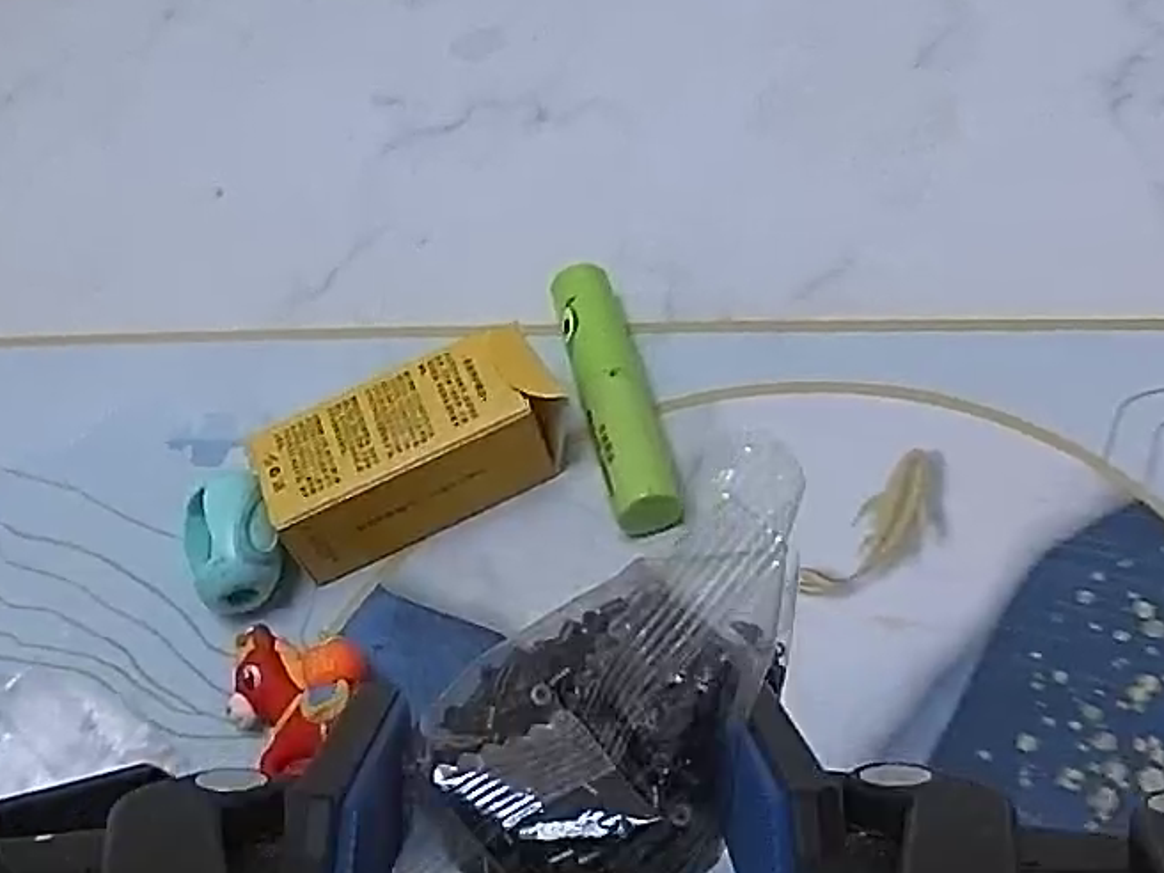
Grasp planning: width of the box seen at (449, 430)? No need to be exact. 42 mm.
Can you estimate how long the box seen at (449, 430) is? No need to be exact. 79 mm.
Please tell me the depth of the box seen at (449, 430) as seen from the camera. No need to be exact. 326 mm.
